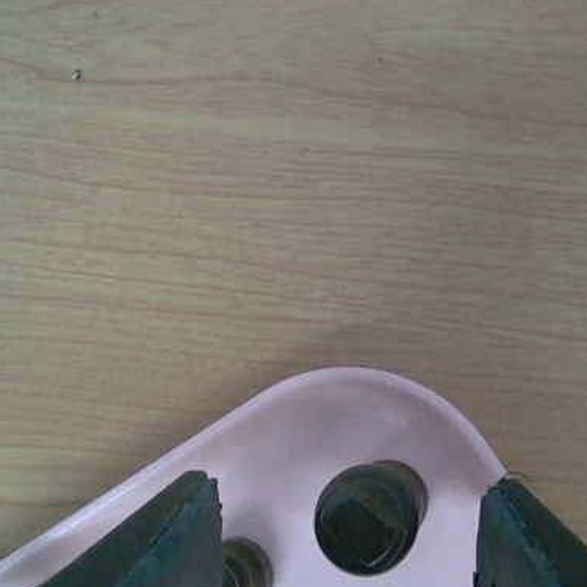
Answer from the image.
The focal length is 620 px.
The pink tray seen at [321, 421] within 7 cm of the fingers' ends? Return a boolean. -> true
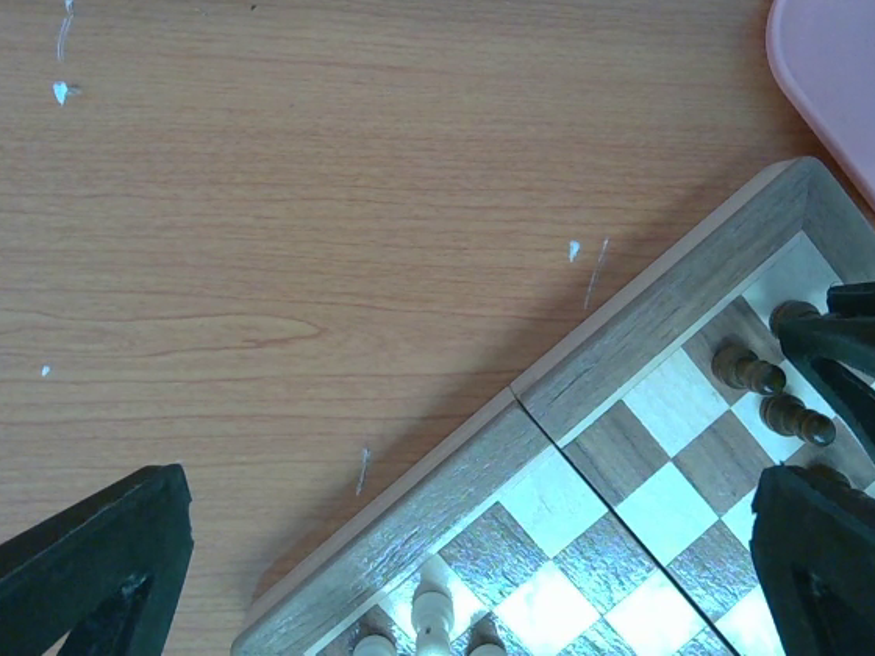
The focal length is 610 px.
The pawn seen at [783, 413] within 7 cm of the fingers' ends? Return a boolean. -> false
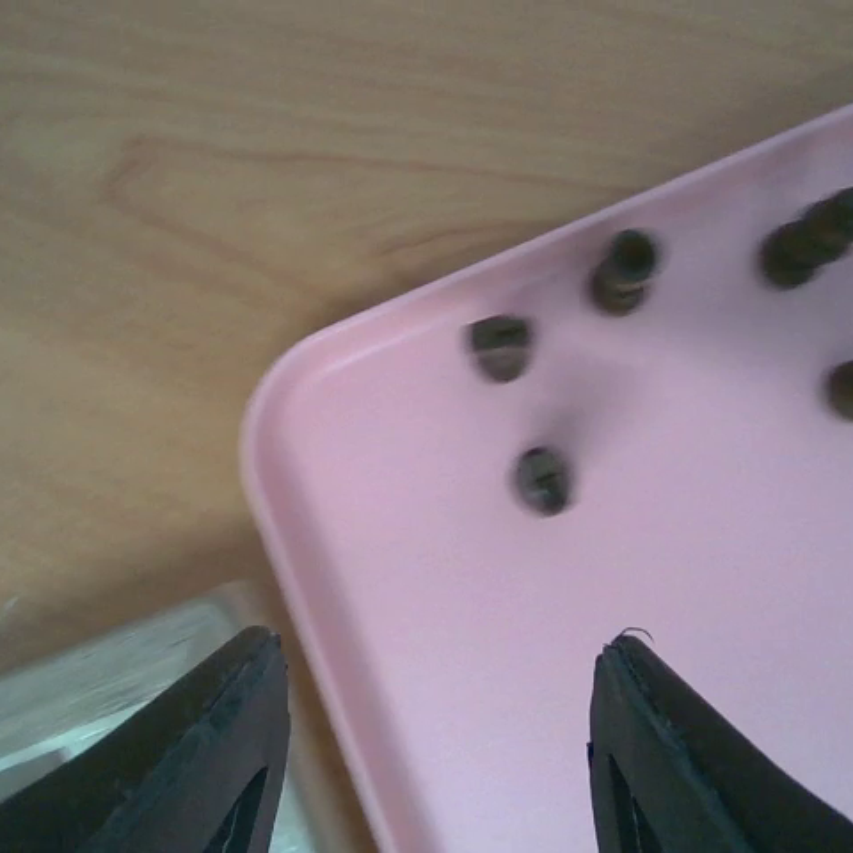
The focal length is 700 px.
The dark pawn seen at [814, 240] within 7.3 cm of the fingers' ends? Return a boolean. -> false
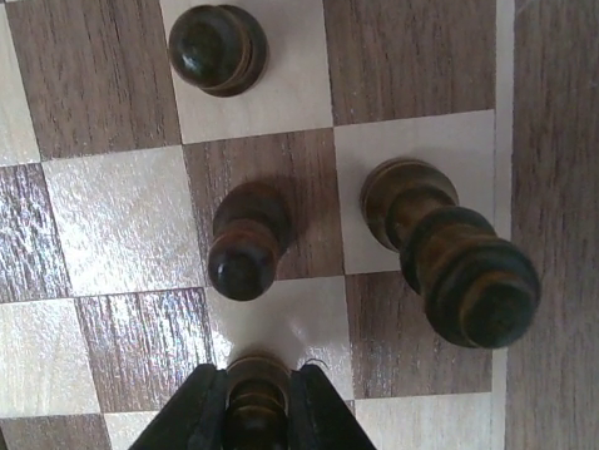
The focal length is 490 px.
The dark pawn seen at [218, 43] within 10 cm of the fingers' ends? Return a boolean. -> true
